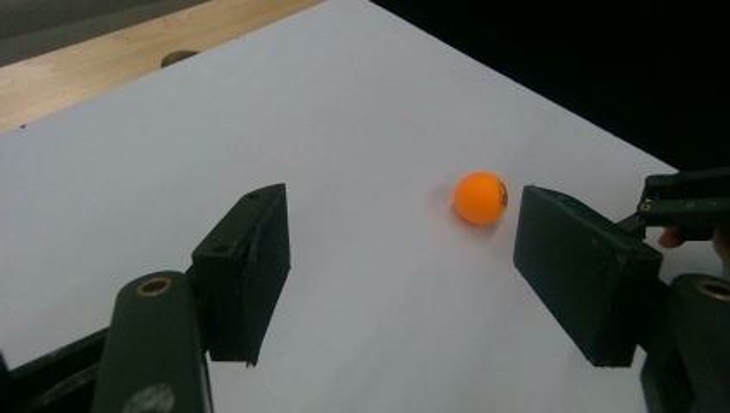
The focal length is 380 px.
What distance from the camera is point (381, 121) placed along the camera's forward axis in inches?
13.82

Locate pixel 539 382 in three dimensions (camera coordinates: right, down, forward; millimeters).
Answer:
(110, 111, 235)

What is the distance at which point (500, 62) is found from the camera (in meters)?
0.52

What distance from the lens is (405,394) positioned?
0.701ft

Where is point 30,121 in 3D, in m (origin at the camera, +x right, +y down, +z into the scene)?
(-0.268, -0.068, 0.297)

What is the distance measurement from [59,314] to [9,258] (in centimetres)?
4.9

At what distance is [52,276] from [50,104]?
0.18 m

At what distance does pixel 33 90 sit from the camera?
31.6 cm

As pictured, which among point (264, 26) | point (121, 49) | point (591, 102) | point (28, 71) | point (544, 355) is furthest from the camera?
point (591, 102)

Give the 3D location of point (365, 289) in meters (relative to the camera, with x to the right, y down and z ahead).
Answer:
(0.000, 0.055, 0.247)

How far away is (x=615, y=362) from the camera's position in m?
0.08

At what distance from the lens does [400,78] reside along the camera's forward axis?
1.303ft

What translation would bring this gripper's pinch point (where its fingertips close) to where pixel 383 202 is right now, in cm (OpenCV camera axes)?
(0.4, -0.5, 18.3)

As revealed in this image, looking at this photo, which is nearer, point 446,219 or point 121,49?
point 446,219

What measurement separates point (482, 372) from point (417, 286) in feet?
0.22

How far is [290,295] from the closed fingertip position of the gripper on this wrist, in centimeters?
14.6

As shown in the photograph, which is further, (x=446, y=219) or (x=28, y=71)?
(x=28, y=71)

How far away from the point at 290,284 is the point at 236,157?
11.4cm

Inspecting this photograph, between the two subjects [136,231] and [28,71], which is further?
[28,71]

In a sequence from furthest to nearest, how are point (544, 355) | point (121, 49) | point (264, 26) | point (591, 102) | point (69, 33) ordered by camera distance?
point (69, 33)
point (591, 102)
point (264, 26)
point (121, 49)
point (544, 355)

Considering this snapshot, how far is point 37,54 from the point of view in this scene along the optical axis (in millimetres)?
1249

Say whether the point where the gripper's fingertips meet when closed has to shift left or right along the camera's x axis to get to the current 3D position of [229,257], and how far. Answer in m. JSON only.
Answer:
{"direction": "left", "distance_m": 0.035}

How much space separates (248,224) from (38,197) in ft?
0.80

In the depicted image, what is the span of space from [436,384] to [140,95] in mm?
315

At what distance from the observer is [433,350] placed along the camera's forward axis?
233 mm

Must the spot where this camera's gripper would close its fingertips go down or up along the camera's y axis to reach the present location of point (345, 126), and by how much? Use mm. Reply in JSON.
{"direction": "up", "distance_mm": 74}

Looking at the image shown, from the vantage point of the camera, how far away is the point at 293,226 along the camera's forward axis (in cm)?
26.5
